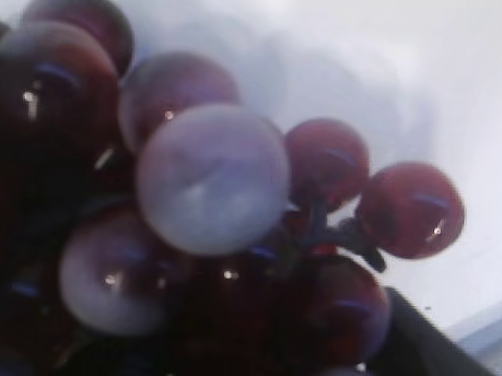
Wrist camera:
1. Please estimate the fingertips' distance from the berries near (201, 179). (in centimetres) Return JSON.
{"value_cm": 5.9}
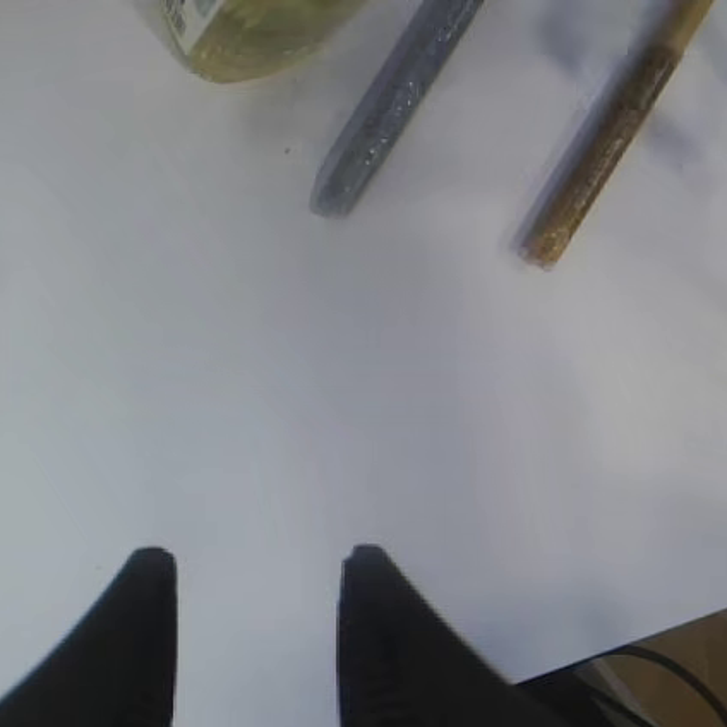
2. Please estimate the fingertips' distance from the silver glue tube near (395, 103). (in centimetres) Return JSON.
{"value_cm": 23.9}
